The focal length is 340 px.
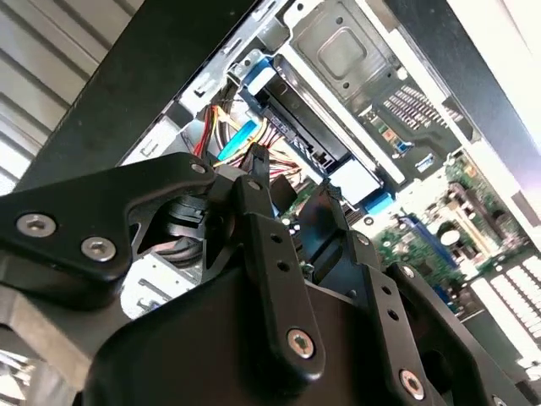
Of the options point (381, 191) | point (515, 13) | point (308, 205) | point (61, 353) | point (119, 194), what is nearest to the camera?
point (61, 353)

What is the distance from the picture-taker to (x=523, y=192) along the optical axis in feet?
0.618

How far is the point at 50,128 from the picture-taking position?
0.356 metres

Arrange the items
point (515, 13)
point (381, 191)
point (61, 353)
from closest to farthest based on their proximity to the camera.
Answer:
point (61, 353)
point (381, 191)
point (515, 13)

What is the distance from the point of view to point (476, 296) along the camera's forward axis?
0.409 metres

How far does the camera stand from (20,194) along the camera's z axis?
68mm

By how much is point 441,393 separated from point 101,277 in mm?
87

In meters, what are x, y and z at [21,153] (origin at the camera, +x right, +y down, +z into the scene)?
(-0.277, -0.053, 0.369)

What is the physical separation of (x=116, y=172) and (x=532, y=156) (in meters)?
0.203

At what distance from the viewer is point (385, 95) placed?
0.320 meters

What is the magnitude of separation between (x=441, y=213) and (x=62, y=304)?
39.4 cm

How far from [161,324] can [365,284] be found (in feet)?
0.186

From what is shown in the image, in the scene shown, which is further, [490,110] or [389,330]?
[490,110]

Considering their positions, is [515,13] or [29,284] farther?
[515,13]

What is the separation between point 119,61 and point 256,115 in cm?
7.6

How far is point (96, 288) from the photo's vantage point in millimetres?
63

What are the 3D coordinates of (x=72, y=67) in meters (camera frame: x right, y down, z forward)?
(-0.194, -0.132, 0.325)

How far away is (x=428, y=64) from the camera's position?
15.9cm

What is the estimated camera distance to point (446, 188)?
363 millimetres

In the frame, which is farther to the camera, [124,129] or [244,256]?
[124,129]

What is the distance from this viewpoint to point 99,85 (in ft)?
0.535

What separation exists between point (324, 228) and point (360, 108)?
0.780ft

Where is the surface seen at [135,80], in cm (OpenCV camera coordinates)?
(-6.5, -5.9, 16.2)
